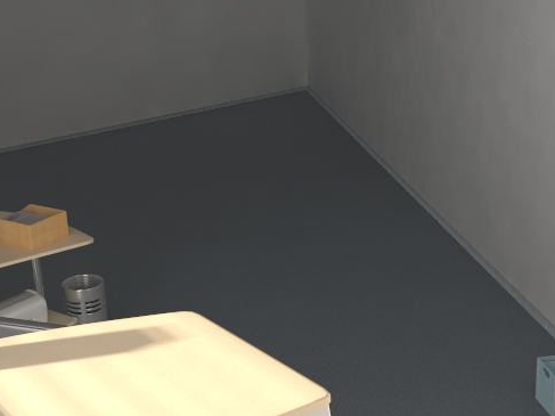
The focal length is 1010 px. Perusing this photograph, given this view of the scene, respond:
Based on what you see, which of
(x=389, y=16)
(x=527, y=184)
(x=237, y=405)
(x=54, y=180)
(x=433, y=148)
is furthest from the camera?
(x=54, y=180)

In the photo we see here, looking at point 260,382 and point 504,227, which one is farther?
point 504,227

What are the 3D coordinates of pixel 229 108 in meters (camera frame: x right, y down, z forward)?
(-0.48, -0.99, 10.08)

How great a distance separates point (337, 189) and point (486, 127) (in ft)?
6.02

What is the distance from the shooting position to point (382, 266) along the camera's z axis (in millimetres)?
5960

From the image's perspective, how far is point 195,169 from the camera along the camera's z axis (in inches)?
318

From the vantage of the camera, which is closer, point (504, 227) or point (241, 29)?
point (504, 227)

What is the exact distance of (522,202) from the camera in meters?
5.32

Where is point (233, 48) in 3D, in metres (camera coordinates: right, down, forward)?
(-0.45, -1.59, 10.13)

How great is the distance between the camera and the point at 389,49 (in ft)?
24.8

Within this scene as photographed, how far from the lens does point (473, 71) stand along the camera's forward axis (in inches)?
230

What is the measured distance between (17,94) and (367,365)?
5.22 meters

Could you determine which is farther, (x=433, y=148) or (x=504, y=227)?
(x=433, y=148)

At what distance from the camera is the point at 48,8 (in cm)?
886

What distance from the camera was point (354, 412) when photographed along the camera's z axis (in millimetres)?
4378

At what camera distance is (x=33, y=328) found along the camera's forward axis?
2.82m

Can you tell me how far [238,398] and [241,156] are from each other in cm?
688

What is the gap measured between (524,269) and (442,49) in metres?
1.64

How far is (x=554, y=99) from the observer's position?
4.83 meters

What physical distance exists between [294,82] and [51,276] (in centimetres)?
523

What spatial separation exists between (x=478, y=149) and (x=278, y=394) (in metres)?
4.54

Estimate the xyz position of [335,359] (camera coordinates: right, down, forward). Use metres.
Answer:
(0.27, 0.72, 4.85)

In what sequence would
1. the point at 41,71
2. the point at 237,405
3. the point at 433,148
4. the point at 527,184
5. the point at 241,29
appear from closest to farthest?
1. the point at 237,405
2. the point at 527,184
3. the point at 433,148
4. the point at 41,71
5. the point at 241,29
